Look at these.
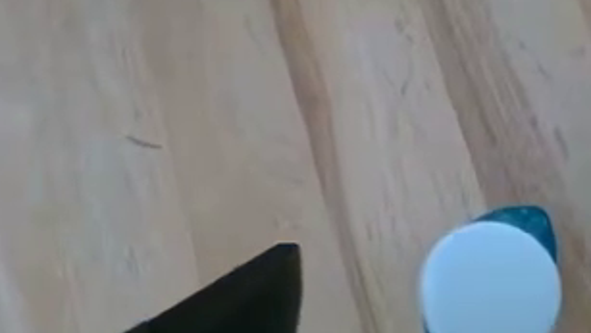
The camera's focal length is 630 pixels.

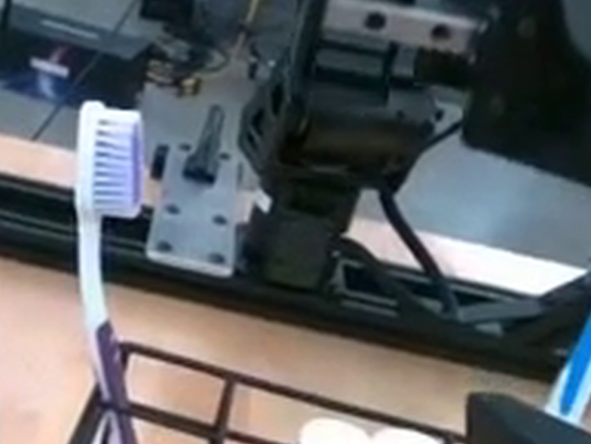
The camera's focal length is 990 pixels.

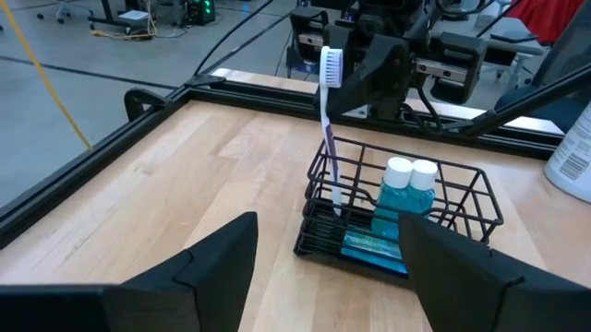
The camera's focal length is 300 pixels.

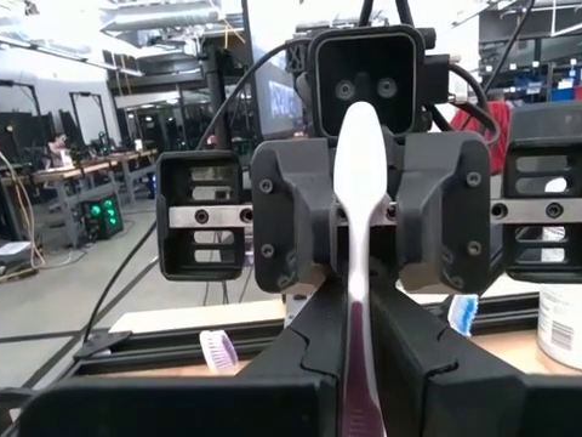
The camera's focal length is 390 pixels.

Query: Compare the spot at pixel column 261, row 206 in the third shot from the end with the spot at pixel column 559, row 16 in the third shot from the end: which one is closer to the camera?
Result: the spot at pixel column 559, row 16 in the third shot from the end
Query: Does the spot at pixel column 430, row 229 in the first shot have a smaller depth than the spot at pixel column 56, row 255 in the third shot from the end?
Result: yes
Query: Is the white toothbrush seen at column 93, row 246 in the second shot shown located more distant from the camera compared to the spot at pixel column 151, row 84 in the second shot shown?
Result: no
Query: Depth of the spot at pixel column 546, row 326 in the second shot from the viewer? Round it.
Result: around 23 in
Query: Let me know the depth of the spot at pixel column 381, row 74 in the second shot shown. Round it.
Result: around 13 in
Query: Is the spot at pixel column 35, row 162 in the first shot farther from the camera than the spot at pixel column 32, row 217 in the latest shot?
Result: no
